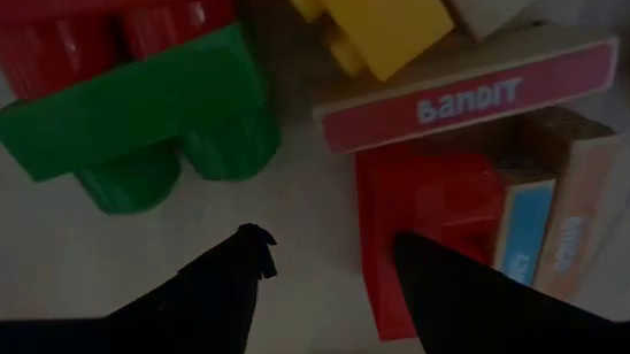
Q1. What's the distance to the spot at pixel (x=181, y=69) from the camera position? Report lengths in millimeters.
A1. 78 mm

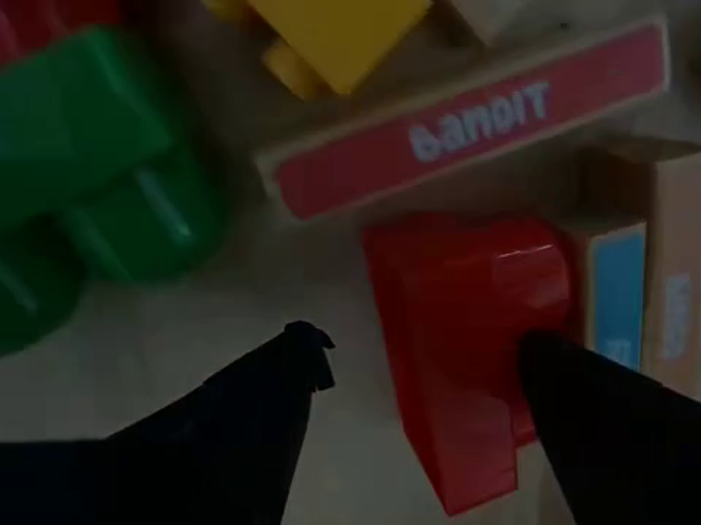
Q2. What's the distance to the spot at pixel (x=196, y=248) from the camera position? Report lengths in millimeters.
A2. 91 mm

